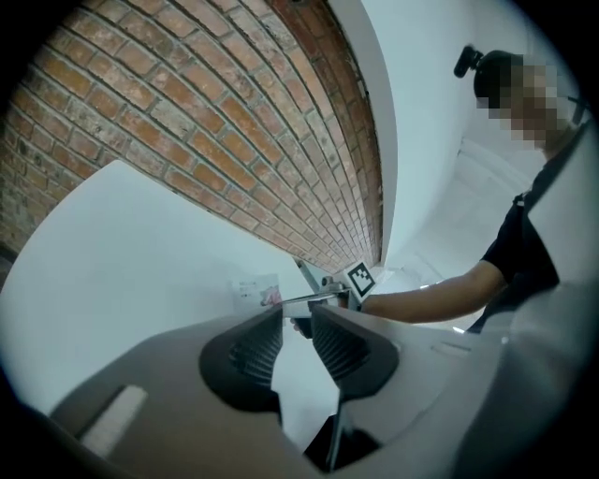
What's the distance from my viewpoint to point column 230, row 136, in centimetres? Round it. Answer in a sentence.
Relative to the camera, point column 230, row 136 sits at a depth of 30 centimetres.
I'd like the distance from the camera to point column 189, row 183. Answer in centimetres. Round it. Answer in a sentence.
Point column 189, row 183 is at a depth of 32 centimetres.
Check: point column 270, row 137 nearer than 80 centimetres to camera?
Yes
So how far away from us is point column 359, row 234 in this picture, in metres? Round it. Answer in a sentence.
Point column 359, row 234 lies at roughly 1.09 metres from the camera.
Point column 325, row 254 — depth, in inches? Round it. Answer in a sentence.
The distance between the lens and point column 325, row 254 is 40 inches.
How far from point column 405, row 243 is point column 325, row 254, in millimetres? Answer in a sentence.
The 3D distance between point column 325, row 254 and point column 405, row 243 comes to 1917 millimetres.
